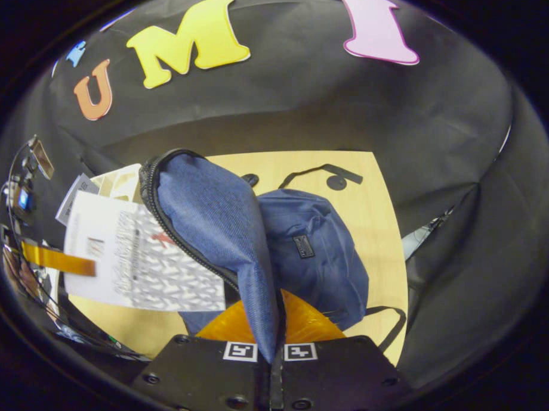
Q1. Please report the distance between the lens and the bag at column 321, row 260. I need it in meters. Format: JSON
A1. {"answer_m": 0.352}

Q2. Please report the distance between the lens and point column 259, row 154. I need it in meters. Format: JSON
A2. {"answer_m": 0.631}

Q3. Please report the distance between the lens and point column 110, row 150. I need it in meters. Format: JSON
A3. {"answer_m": 0.618}

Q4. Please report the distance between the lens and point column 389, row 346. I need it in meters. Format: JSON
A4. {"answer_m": 0.250}

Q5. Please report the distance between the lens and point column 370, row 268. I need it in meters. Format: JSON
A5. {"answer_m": 0.376}

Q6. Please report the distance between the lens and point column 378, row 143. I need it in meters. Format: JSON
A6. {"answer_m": 0.525}

